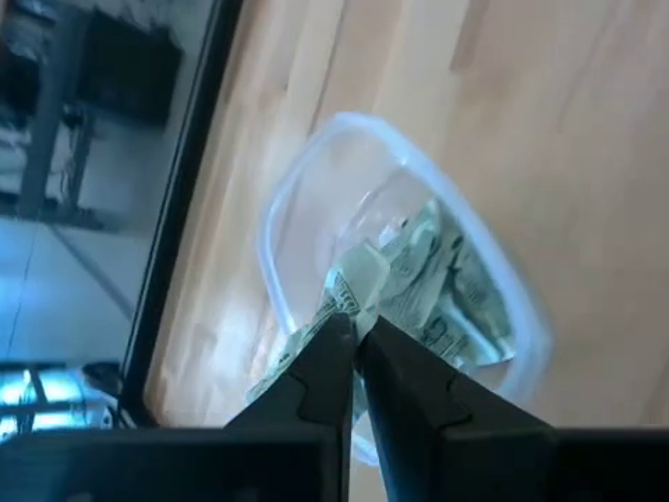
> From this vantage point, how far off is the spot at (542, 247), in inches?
The camera is 7.1 in from the spot at (542, 247).
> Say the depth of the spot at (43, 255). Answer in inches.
It's about 142.8 in away.
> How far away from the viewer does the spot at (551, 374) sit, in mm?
Around 171 mm.
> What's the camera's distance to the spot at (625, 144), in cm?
16.5 cm or so.
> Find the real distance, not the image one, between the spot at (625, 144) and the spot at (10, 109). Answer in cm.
Roughly 291.6 cm.
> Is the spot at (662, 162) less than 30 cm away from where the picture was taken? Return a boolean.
true
